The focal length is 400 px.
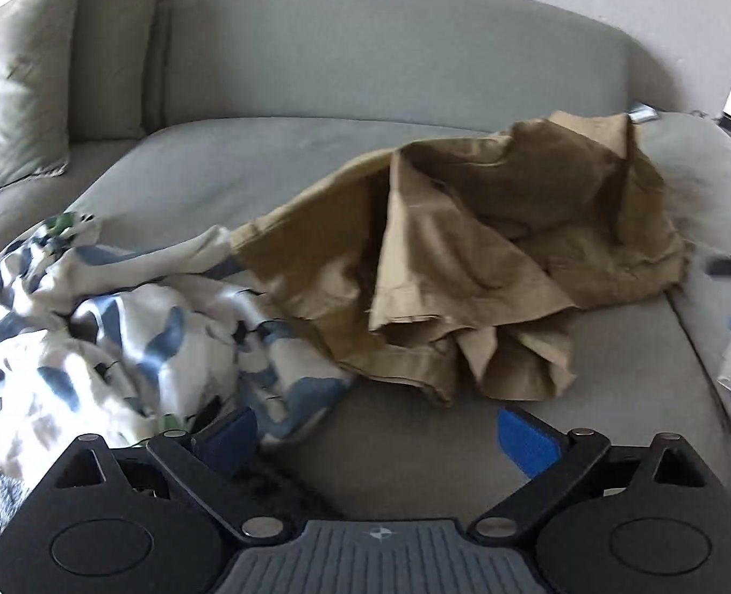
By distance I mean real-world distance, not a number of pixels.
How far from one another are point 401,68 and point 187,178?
38.0 centimetres

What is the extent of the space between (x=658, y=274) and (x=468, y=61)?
44.4 cm

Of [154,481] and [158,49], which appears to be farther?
[158,49]

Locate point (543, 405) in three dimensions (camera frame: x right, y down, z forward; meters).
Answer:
(0.128, 0.078, 0.258)

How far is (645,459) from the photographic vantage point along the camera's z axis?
0.071m

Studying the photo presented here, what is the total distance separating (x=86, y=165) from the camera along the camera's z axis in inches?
22.50

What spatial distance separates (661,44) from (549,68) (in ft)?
1.062

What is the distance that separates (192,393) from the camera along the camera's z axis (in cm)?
18.4

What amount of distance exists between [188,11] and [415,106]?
49.2cm

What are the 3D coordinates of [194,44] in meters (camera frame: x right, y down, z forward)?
(-0.330, -0.484, 0.595)

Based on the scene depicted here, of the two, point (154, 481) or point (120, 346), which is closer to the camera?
point (154, 481)

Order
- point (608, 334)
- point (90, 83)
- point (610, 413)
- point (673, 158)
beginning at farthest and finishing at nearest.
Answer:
point (90, 83)
point (673, 158)
point (608, 334)
point (610, 413)

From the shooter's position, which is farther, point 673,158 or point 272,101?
point 272,101

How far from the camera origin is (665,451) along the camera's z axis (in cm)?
7.2

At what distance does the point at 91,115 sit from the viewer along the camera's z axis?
57.8 centimetres

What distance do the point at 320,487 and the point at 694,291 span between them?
0.425m

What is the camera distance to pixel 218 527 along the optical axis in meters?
0.060

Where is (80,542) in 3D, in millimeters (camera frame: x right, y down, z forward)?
(-49, 41, 45)

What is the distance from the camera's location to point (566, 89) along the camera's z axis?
535mm

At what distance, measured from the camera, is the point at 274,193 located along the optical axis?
44.0cm

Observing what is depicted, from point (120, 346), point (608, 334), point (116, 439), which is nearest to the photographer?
point (116, 439)

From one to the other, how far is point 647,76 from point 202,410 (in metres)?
0.930

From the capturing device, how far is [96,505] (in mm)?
55
